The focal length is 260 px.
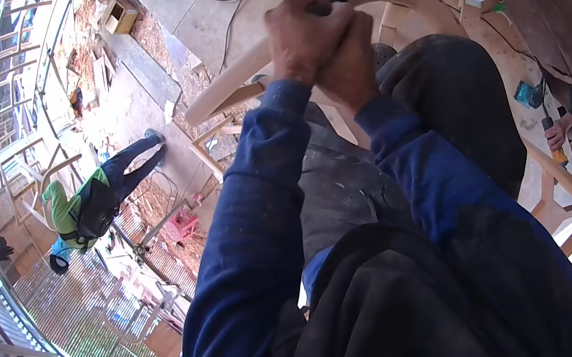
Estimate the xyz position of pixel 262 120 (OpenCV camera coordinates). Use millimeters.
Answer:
(-25, -59, 264)

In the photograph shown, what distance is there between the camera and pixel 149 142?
2146 millimetres

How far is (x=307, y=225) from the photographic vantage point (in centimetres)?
56.8

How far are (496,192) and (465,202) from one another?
0.167 feet

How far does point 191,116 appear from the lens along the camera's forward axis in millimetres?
514

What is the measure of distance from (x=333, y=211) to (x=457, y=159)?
30.4 centimetres

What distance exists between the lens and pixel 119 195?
5.473 feet

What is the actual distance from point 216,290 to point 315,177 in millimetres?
453

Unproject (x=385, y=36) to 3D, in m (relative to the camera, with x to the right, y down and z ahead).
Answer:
(0.270, -0.430, 0.660)

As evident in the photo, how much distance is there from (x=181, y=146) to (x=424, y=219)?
7.899 ft

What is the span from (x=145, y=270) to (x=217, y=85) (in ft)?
6.648

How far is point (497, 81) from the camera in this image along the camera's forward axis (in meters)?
0.233

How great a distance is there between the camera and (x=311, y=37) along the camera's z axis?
25.2 cm

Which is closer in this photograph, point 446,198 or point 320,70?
point 446,198

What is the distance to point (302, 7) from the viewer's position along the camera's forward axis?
24.5 cm

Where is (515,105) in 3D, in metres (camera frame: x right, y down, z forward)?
(1.026, -0.378, 0.832)

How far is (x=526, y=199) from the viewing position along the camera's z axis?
102.1cm

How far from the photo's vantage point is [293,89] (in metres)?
0.272

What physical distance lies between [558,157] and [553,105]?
0.382 m
